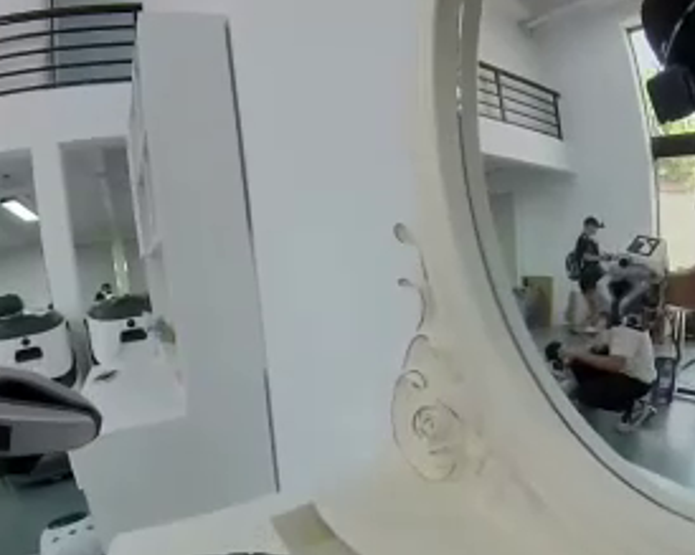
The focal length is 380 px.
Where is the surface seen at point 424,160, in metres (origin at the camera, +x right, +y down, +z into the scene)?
(0.081, -0.121, 0.409)

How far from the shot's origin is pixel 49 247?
249.4cm

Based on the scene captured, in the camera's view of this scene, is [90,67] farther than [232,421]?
Yes

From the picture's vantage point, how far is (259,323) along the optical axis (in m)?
1.12

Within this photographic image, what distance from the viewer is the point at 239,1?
3.065 ft

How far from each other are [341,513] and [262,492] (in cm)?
85.3

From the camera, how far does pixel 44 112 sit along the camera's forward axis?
98.25 inches

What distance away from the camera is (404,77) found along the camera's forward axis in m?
0.43

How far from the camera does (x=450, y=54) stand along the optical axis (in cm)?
37.8

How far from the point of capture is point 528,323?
360 millimetres

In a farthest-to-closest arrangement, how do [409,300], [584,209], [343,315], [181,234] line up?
[181,234] > [343,315] > [409,300] > [584,209]

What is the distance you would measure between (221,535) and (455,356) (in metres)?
0.43

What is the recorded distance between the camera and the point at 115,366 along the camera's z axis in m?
1.64

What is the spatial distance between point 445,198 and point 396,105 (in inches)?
5.31

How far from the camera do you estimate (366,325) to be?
1.886ft

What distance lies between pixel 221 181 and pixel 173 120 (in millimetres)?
220

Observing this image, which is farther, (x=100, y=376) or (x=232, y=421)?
(x=100, y=376)

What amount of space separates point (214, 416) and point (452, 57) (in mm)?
1046

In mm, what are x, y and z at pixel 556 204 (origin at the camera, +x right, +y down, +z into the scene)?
(184, -68, 338)

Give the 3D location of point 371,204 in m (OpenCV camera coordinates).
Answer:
(0.033, -0.098, 0.524)

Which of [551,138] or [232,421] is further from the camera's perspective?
[232,421]

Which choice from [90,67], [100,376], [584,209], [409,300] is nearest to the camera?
[584,209]

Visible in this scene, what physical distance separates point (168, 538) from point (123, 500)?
61.8 cm
